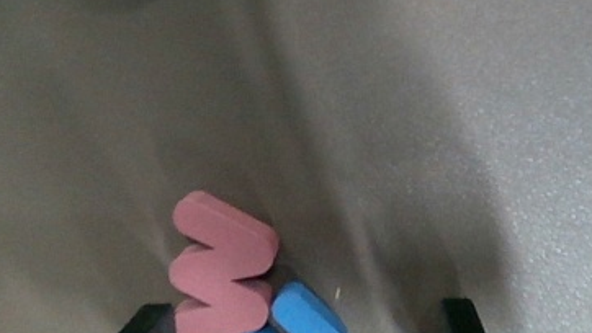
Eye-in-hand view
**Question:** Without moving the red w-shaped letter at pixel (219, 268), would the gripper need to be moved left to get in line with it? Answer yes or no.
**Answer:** Yes.

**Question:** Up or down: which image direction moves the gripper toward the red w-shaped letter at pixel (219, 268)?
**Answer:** Up.

